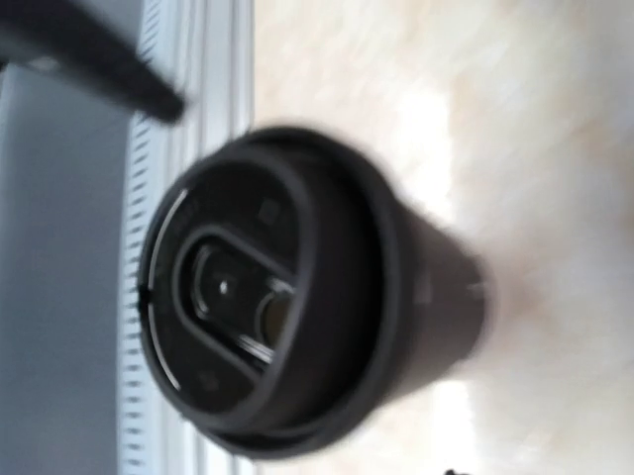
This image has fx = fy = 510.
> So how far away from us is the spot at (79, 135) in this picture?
44.3 cm
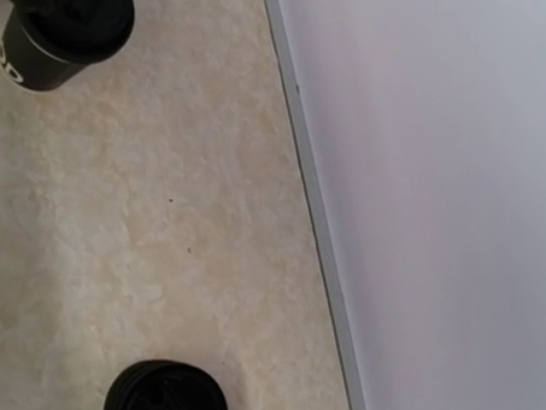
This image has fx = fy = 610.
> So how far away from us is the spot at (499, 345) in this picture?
54.7 cm
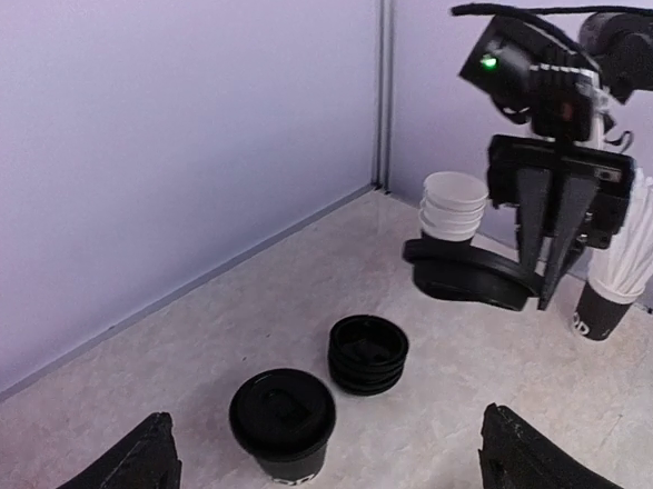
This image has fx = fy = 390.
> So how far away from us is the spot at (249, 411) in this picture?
29.1 cm
